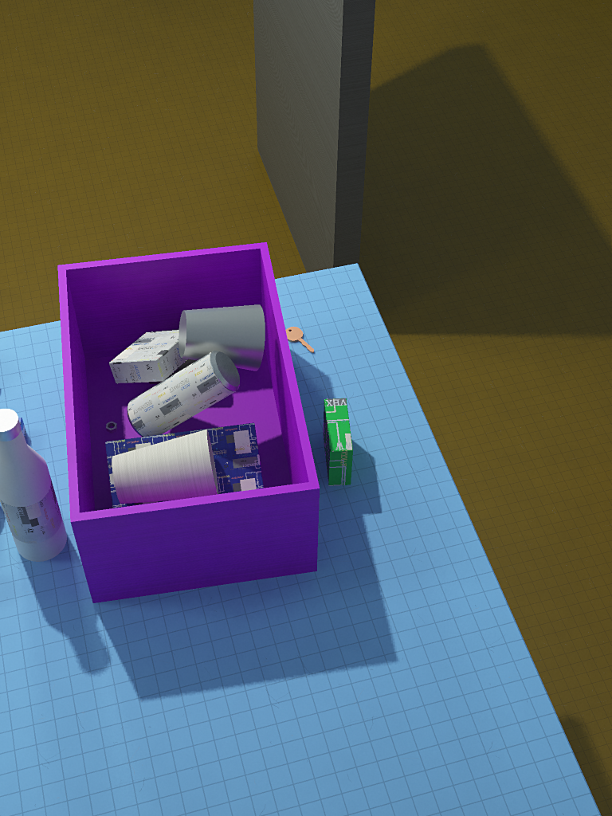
depth to the surface at [197, 582] = 1.31 meters
the key near [297, 336] depth from viewpoint = 1.57 meters
camera range to the surface at [296, 78] = 2.57 meters
3D distance between the key near [297, 336] and the surface at [63, 287] = 0.34 meters
which nearer the surface at [221, 280] vs the cup near [166, 470] = the cup near [166, 470]
the surface at [119, 227] minus the box near [337, 441] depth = 1.64 meters
range offset the surface at [503, 212] behind the surface at [63, 287] = 1.67 meters
the cup near [166, 470] distance from the surface at [197, 582] = 0.15 meters
